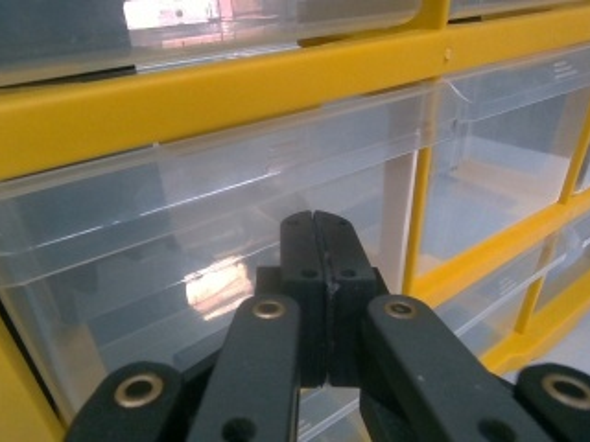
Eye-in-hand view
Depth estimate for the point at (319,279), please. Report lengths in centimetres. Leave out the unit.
8.3
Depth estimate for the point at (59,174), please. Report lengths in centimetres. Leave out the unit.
6.7
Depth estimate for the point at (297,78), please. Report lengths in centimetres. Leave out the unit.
8.6
